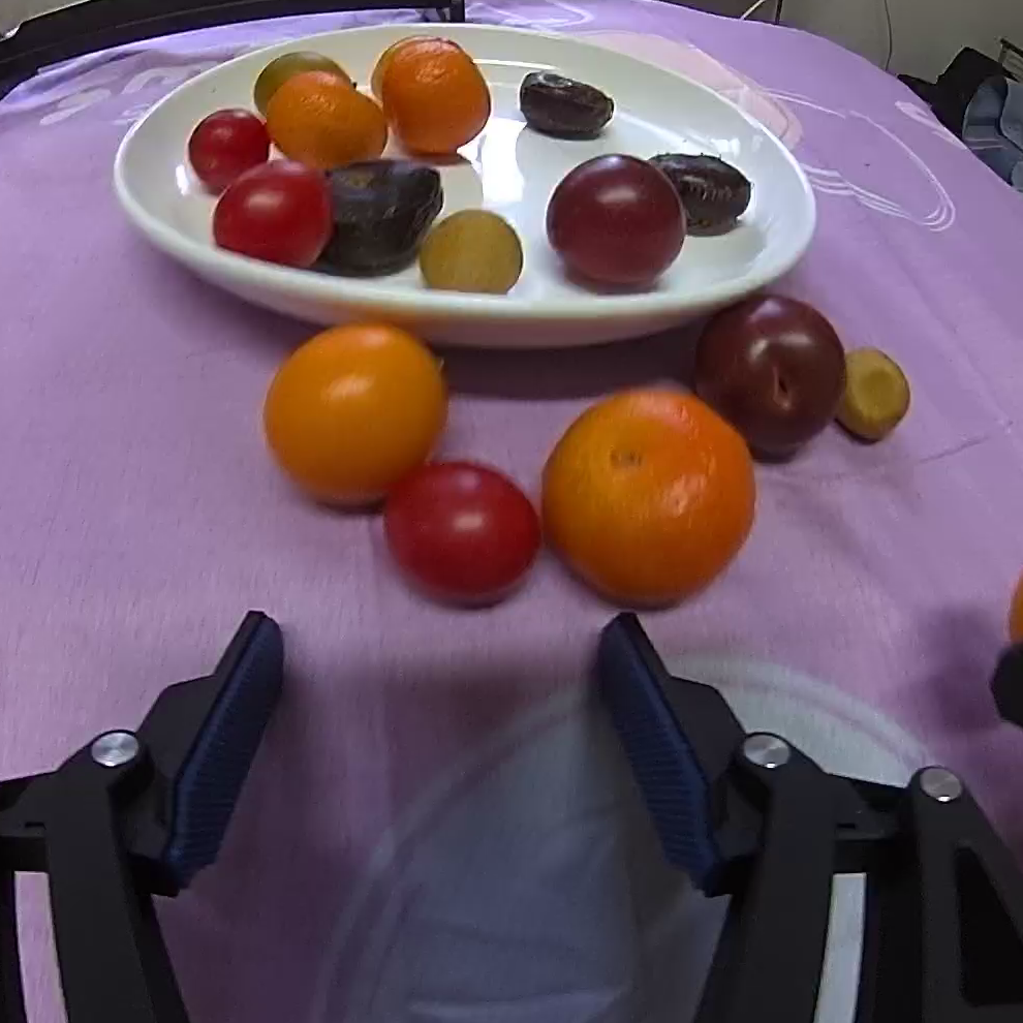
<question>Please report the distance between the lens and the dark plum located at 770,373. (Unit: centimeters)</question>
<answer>13.6cm.</answer>
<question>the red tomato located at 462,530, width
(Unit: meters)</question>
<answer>0.030m.</answer>
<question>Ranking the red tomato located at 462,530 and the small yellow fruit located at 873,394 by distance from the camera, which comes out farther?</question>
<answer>The small yellow fruit.</answer>
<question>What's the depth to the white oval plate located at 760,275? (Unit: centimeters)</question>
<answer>14.3cm.</answer>
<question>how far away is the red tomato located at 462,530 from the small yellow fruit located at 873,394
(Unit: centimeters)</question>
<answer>13.0cm.</answer>
